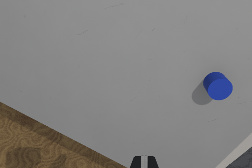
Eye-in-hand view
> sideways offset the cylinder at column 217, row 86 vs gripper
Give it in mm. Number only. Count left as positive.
-89
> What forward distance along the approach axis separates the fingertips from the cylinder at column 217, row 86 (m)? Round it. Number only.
0.12
